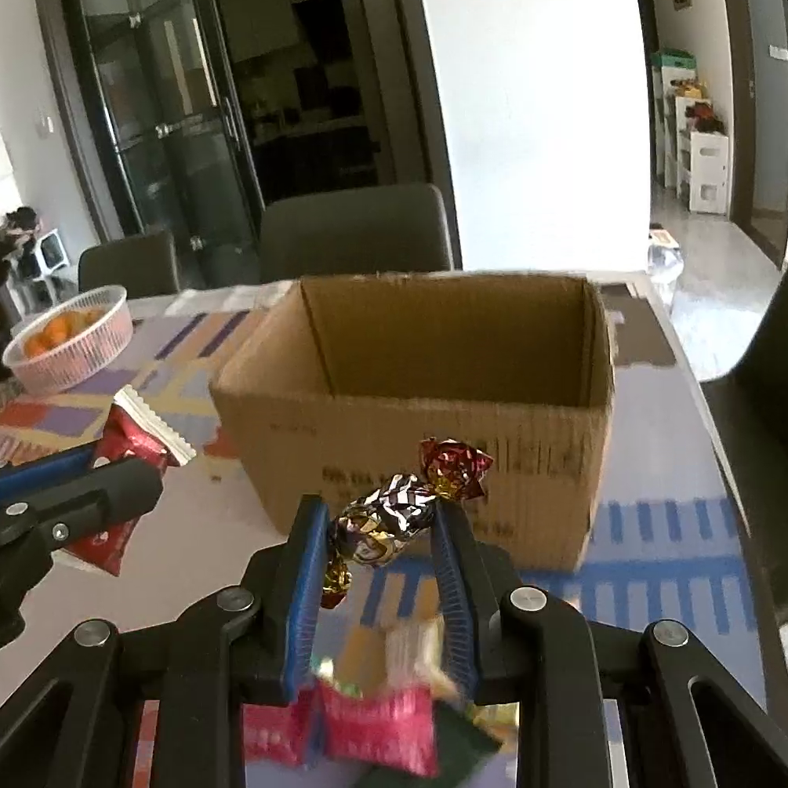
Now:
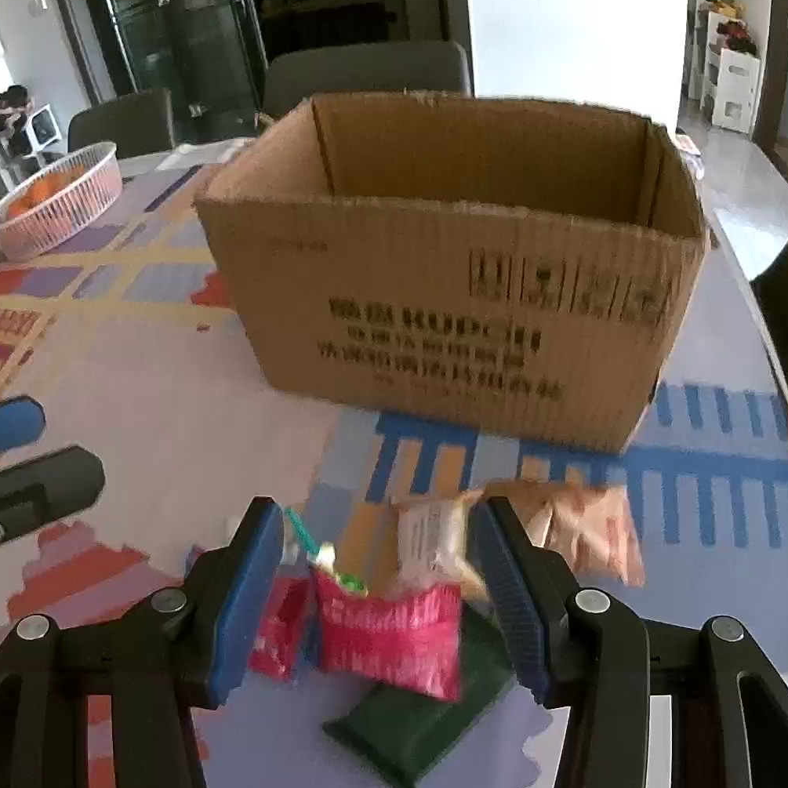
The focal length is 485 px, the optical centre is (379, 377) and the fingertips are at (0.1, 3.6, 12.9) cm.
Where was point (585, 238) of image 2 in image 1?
[508, 421]
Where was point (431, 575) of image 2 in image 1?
[411, 680]
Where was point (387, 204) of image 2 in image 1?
[359, 402]
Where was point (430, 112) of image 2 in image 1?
[400, 291]
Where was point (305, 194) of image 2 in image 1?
[296, 393]
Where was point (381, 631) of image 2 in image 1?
[370, 723]
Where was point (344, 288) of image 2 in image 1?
[332, 460]
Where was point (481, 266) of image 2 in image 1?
[433, 443]
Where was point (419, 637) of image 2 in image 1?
[400, 725]
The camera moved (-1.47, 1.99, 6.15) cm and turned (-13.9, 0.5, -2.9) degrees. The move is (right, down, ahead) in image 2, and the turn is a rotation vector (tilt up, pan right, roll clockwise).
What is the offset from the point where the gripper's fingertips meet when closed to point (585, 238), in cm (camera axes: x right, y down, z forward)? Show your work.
Same point in image 1: (508, 421)
Lens distortion: too large to triangulate
Depth ≈ 15.7 cm
Right of the camera ≈ 7.4 cm
Down from the camera ≈ -5.0 cm
Offset = (right, down, depth) - fingertips = (7.4, -5.0, 15.7) - (0.1, 3.6, 12.9) = (7.3, -8.6, 2.8) cm
Would the fingertips close on that exact spot? no
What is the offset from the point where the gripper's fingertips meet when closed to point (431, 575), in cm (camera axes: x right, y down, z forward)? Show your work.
Same point in image 1: (411, 680)
Lens distortion: too large to triangulate
Depth ≈ 20.4 cm
Right of the camera ≈ 2.3 cm
Down from the camera ≈ 8.9 cm
Offset = (right, down, depth) - fingertips = (2.3, 8.9, 20.4) - (0.1, 3.6, 12.9) = (2.2, 5.3, 7.5) cm
Would the fingertips close on that exact spot? no
